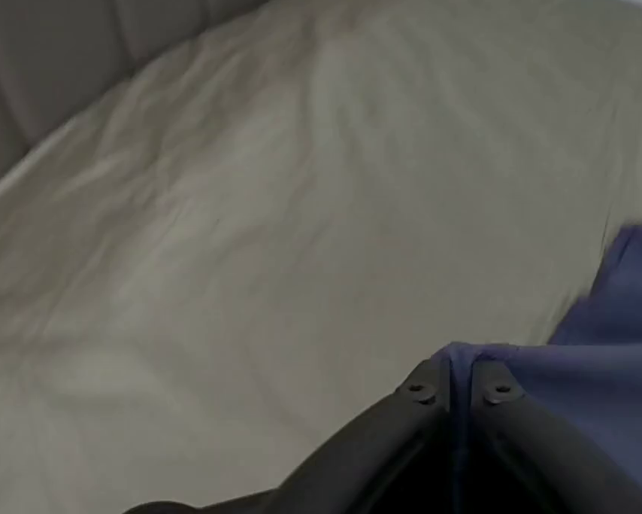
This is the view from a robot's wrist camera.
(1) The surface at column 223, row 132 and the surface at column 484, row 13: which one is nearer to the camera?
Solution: surface at column 223, row 132
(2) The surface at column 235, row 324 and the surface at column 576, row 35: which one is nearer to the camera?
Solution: surface at column 235, row 324
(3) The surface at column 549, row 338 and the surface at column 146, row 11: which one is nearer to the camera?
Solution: surface at column 549, row 338
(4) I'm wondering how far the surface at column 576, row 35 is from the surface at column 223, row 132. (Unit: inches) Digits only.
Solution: 20.0
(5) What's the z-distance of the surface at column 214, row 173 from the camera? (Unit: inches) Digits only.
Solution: 14.2
